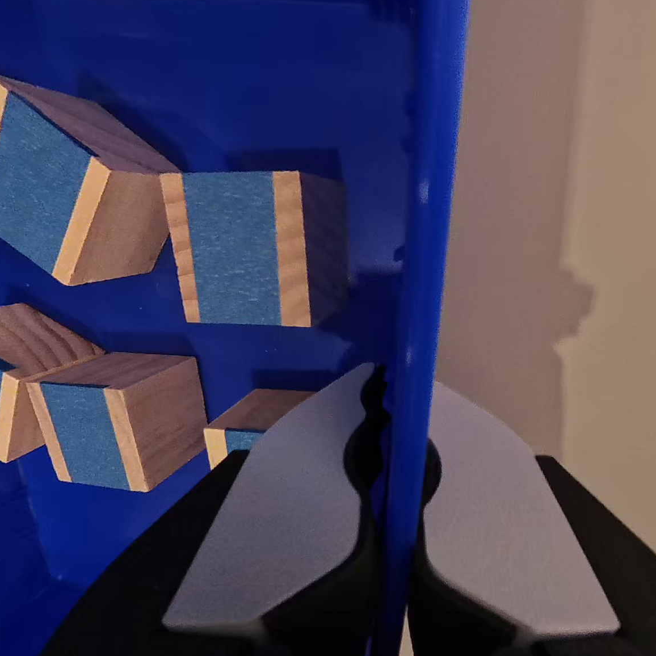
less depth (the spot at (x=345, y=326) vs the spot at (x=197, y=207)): the spot at (x=197, y=207)
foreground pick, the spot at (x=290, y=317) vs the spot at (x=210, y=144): the spot at (x=290, y=317)
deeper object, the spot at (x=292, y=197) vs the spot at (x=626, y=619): the spot at (x=292, y=197)
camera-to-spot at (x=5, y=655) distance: 215 millimetres
